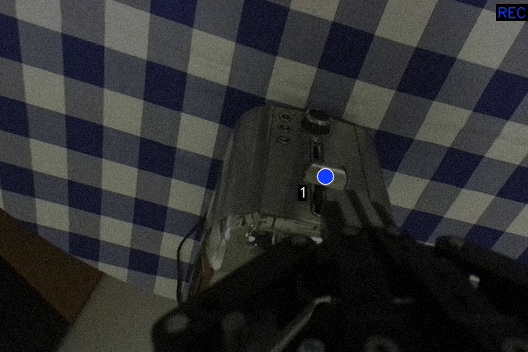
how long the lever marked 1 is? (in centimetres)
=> Around 3.1 cm long.
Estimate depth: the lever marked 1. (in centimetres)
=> Approximately 25.1 cm.
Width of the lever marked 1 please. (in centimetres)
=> Probably around 1.7 cm.
